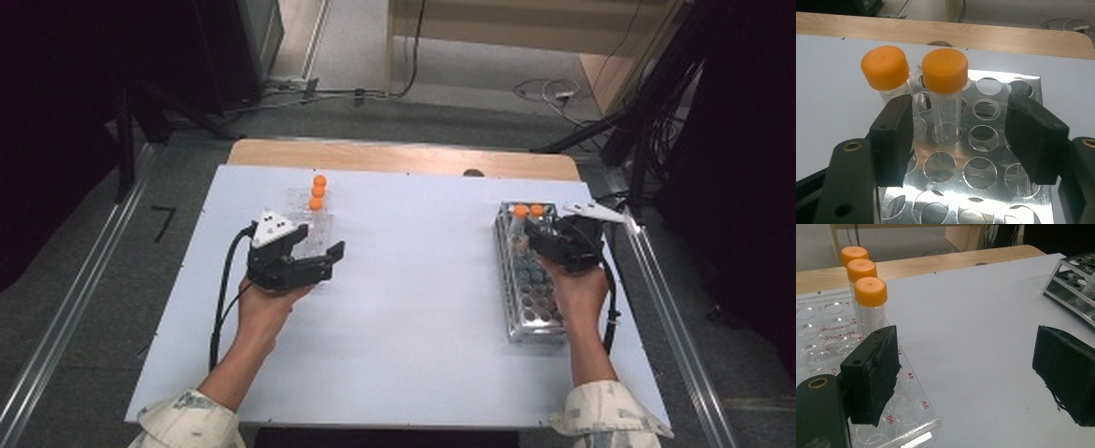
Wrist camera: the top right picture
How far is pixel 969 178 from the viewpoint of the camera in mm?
117

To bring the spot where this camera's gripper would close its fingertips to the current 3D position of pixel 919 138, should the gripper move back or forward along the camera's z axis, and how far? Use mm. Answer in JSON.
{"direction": "forward", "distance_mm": 21}

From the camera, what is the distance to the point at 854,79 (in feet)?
0.89

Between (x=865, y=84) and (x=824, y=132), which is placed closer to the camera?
(x=824, y=132)

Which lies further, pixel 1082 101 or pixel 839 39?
pixel 839 39

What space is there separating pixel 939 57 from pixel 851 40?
11.32 inches

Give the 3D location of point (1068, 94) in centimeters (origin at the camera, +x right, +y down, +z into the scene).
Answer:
(14.9, -2.1, 24.5)

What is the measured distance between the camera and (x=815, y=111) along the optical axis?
24.1cm

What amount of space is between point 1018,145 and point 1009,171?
1.34 inches

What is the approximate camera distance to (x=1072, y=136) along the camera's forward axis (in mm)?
213

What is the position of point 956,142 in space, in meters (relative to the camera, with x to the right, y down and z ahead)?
(0.007, 0.019, 0.130)

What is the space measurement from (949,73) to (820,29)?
40.8 cm

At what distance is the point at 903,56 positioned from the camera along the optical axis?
0.10 metres

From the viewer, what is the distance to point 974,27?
0.37 meters

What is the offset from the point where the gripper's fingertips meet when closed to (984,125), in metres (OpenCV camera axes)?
(0.017, 0.003, 0.025)

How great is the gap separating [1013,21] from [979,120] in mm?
1675

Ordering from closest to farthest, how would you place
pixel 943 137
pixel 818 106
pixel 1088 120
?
pixel 943 137, pixel 1088 120, pixel 818 106

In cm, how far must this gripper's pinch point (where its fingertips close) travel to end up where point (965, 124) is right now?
2.6

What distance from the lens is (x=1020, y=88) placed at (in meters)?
0.16

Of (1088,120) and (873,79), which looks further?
(1088,120)

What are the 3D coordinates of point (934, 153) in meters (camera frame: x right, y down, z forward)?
(-0.007, 0.026, 0.128)

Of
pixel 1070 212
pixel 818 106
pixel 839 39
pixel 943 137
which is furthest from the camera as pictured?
pixel 839 39

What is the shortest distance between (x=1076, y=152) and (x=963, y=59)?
0.06m

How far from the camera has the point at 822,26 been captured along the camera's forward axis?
0.39m

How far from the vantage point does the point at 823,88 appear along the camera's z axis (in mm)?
263

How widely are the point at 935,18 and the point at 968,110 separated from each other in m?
1.67

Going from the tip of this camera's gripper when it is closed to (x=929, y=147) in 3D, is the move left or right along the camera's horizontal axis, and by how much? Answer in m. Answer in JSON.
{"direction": "left", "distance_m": 0.019}
